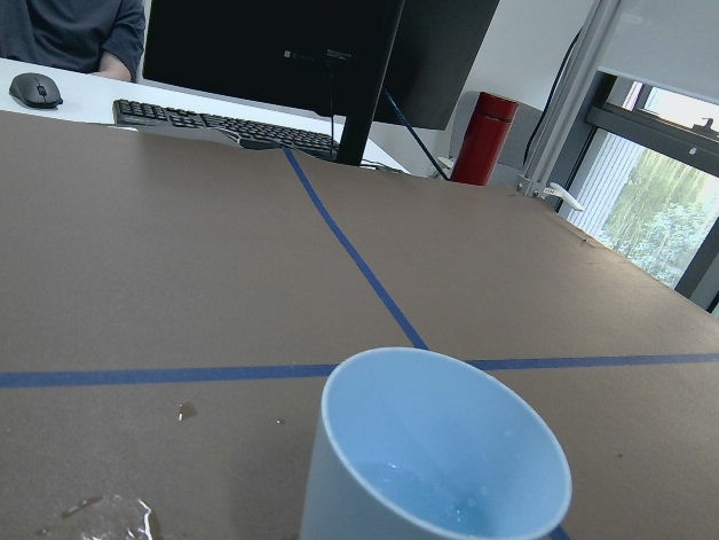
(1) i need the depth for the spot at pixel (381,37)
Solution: Estimated at 68.5 cm.
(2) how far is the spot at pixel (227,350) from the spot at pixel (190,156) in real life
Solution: They're about 32.5 cm apart.
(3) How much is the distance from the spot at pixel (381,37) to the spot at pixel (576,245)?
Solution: Approximately 36.4 cm.
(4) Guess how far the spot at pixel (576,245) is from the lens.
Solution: Somewhere near 65.3 cm.
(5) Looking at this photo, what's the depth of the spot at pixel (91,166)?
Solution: I'd say 46.7 cm.
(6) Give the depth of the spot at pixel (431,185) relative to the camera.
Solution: It's about 71.1 cm away.
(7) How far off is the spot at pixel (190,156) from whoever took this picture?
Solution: I'd say 55.8 cm.
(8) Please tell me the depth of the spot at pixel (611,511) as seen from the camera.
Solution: 27.1 cm or so.
